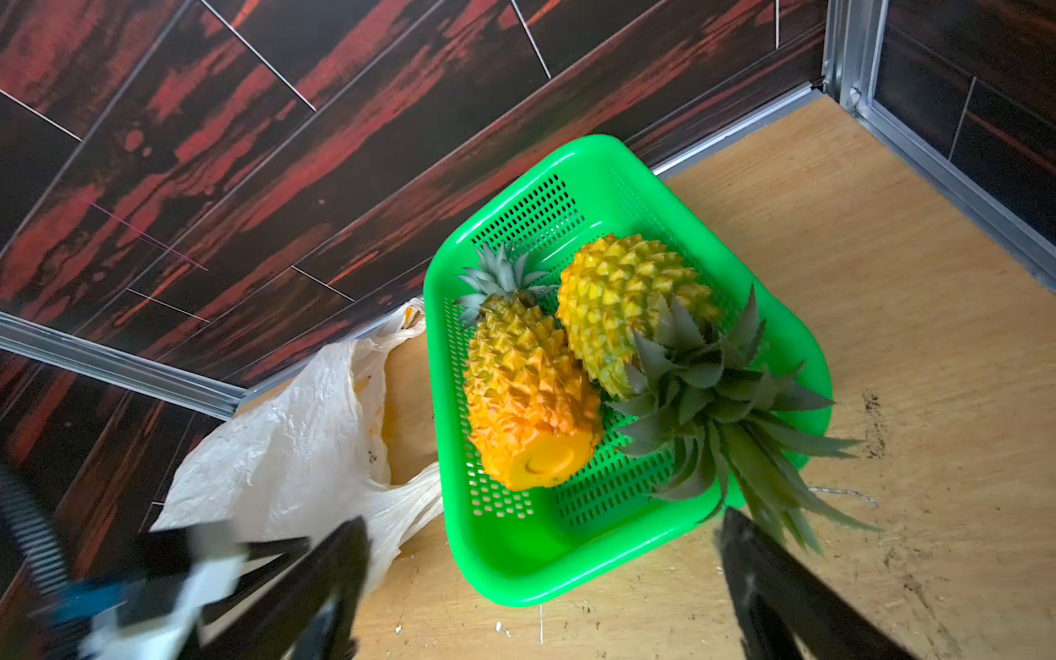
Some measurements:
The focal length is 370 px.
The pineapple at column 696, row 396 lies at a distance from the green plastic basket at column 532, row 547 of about 18 cm.
